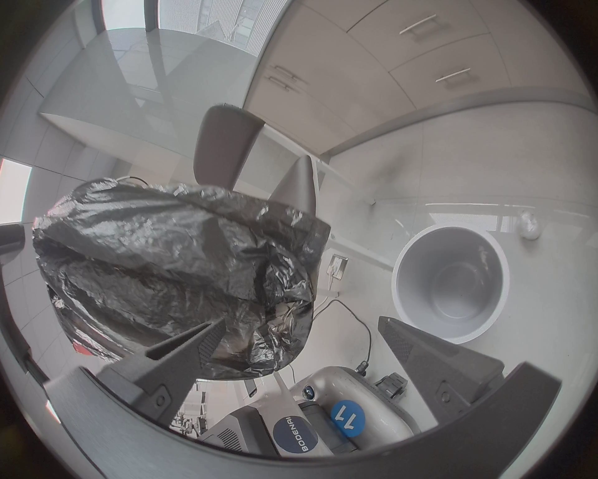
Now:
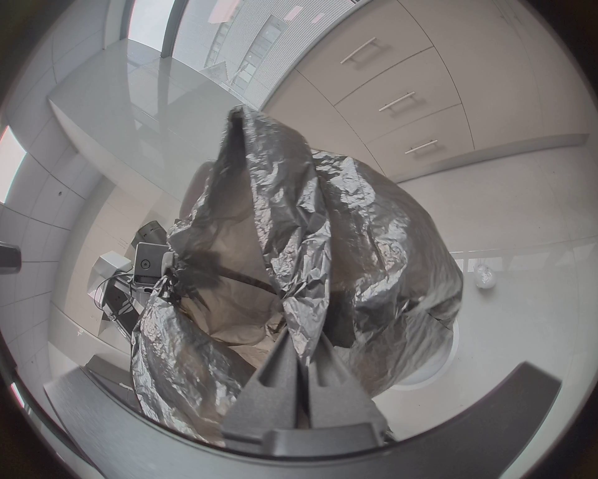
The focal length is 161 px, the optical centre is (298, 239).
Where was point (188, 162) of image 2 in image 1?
[197, 121]
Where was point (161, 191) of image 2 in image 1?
[175, 155]
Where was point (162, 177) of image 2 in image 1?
[173, 142]
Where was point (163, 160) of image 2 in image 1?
[171, 125]
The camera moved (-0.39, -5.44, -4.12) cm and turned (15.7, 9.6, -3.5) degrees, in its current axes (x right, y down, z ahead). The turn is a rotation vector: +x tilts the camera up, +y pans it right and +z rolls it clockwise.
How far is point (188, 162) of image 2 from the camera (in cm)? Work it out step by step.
Match in image 1: (197, 121)
Lens distortion: too large to triangulate
Depth ~ 88.2 cm
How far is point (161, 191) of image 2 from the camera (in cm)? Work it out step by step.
Match in image 1: (175, 155)
Lens distortion: too large to triangulate
Depth ~ 80.8 cm
